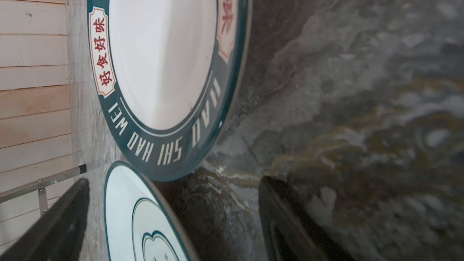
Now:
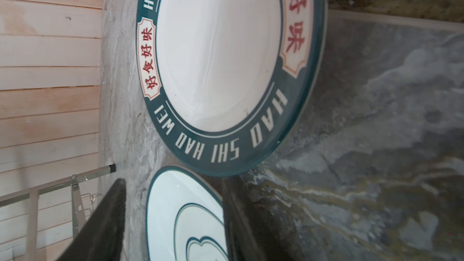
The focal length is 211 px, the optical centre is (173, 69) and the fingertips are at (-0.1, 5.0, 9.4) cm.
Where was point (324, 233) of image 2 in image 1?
[248, 217]
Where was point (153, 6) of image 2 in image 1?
out of view
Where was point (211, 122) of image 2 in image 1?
[160, 118]
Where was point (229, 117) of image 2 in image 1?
[176, 113]
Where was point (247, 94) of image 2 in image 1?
[191, 86]
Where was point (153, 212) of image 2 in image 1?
[112, 209]
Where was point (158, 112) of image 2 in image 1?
[112, 111]
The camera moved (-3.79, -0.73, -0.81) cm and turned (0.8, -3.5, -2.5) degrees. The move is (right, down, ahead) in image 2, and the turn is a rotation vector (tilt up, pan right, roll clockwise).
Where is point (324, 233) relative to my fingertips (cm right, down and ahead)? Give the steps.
Match in image 1: (248, 217)
Lens distortion: small
Corrected for the turn = (248, 217) rotated by (-0.8, 3.5, 2.5) degrees = (257, 229)
Shift in x = 257 - 324 = -67 px
Pixels from centre = 257 - 173 = 84 px
Depth = (focal length × move right - pixels from centre × move ahead) / shift = (211 × (-3.79) - 84 × (-0.81)) / (-67) = (-799.69 - (-68.04)) / (-67) = -731.65 / (-67) = 10.9 cm
Right of the camera ≈ 7.8 cm
Down from the camera ≈ 8.0 cm
From the fingertips = (right, down, depth) - fingertips = (7.8, 8.0, 10.9) - (-0.1, 5.0, 9.4) = (7.9, 3.0, 1.5) cm
If I closed now, would that point be between the fingertips? no
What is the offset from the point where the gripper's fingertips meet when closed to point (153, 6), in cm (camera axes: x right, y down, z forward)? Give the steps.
Match in image 1: out of view, so can't triangulate
Depth ≈ 22.9 cm
Right of the camera ≈ -2.2 cm
Down from the camera ≈ -6.4 cm
From the fingertips = (right, down, depth) - fingertips = (-2.2, -6.4, 22.9) - (-0.1, 5.0, 9.4) = (-2.1, -11.4, 13.5) cm
If I closed now, would that point be between the fingertips? no
